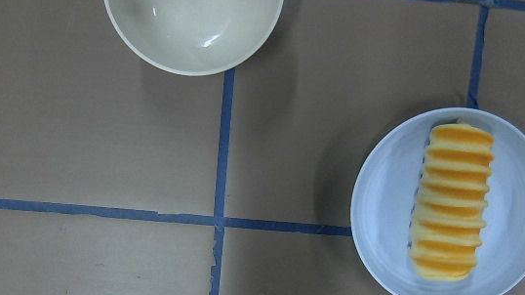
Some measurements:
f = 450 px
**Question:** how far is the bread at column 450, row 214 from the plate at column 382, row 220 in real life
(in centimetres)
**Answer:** Around 6.7 cm.

